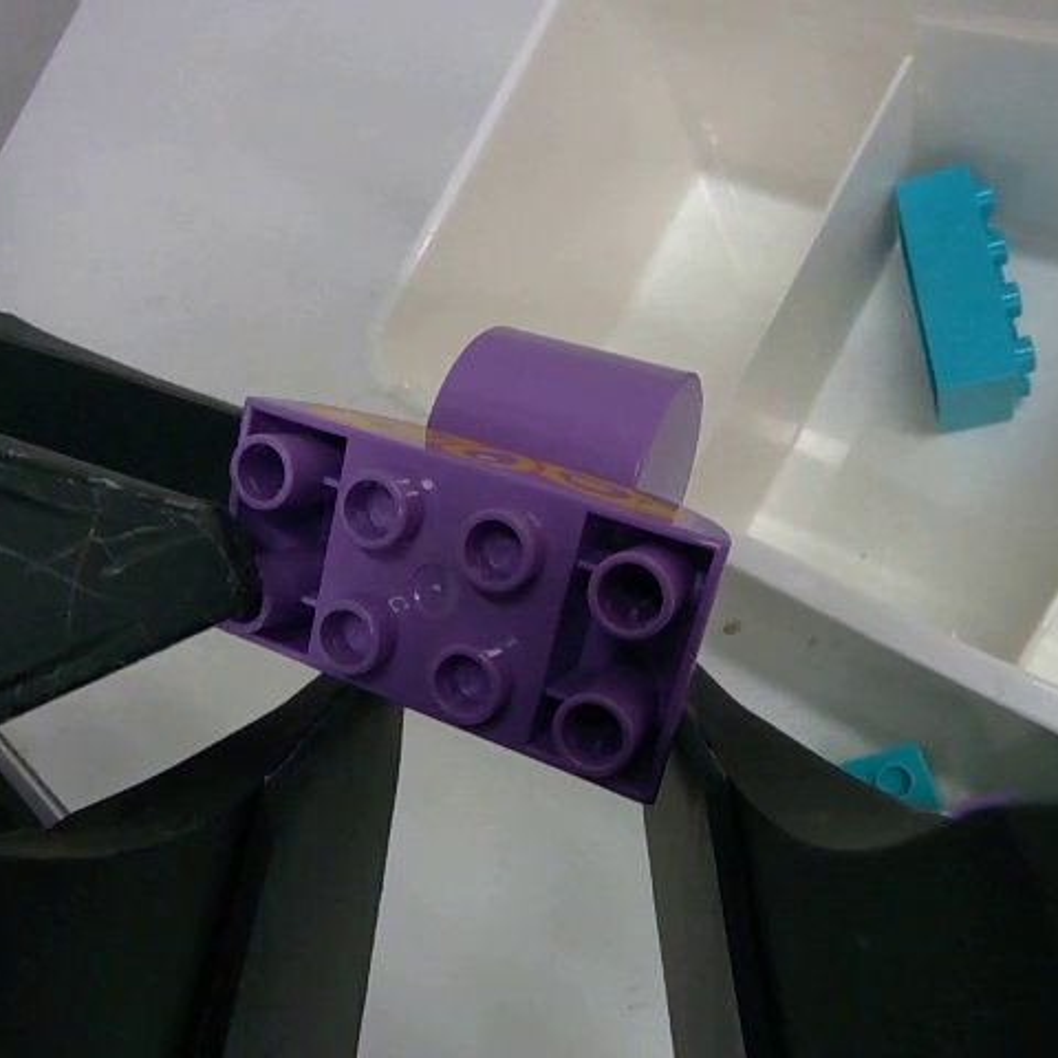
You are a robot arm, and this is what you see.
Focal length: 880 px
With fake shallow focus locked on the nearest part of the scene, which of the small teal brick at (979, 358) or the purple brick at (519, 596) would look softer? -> the small teal brick
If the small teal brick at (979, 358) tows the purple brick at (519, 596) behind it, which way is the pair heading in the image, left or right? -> right
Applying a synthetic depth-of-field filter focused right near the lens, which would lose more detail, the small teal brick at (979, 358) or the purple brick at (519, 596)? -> the small teal brick
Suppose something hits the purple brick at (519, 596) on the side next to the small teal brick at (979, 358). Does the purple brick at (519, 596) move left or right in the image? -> left
